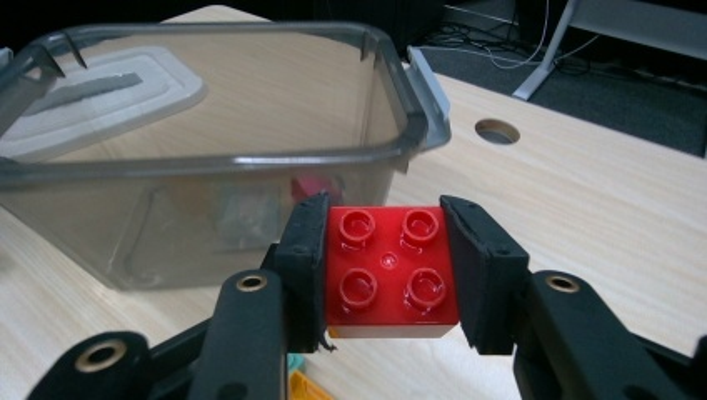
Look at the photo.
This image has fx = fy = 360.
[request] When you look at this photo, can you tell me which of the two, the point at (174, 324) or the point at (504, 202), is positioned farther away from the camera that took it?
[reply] The point at (504, 202).
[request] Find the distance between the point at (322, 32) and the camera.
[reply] 27.6 cm.
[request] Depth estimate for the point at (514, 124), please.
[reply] 41.9 cm.
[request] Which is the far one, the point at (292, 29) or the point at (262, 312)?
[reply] The point at (292, 29).
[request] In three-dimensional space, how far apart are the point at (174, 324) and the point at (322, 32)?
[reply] 23.5 cm.
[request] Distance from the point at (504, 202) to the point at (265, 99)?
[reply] 23.0 cm.
